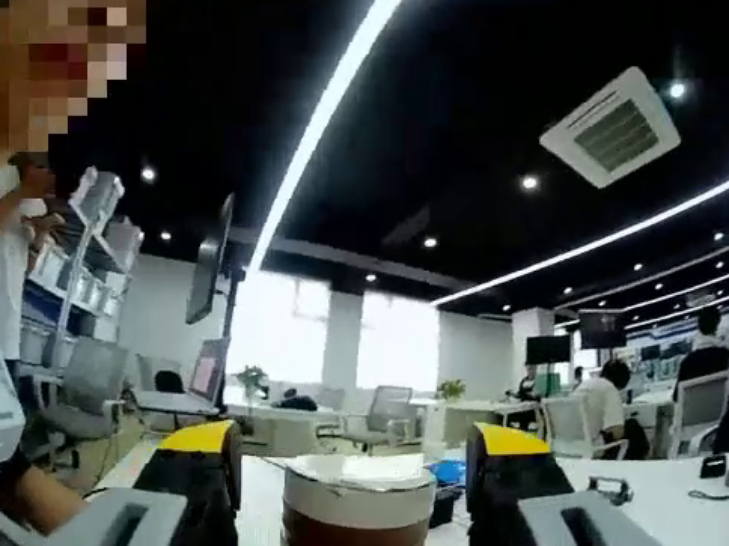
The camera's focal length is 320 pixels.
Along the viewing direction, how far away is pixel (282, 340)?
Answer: roughly 456 centimetres
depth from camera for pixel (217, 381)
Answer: roughly 87 centimetres
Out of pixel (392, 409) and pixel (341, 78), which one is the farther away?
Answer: pixel (392, 409)
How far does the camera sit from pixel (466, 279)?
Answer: roughly 520 centimetres
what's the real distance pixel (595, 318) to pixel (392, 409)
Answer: roughly 218 centimetres
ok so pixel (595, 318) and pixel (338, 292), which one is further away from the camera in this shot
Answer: pixel (338, 292)
